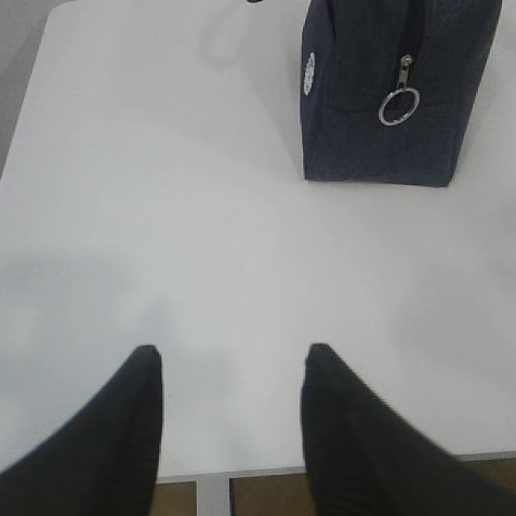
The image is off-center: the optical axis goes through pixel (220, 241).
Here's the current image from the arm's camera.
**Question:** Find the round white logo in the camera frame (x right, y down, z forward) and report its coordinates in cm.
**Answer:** 7.5, -15.2, 44.6

